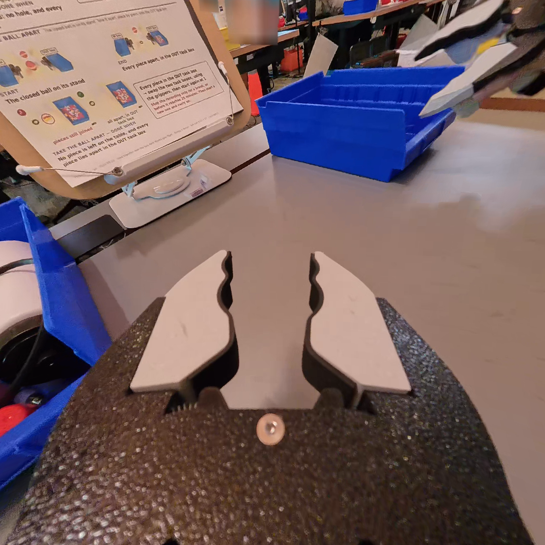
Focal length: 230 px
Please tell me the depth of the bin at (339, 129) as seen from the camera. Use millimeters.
354
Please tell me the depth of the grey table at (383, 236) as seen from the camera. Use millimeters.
291
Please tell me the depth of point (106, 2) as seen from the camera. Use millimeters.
283
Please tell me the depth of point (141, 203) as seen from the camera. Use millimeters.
447
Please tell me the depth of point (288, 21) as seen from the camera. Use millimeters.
4232
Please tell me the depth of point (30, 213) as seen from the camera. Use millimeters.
283
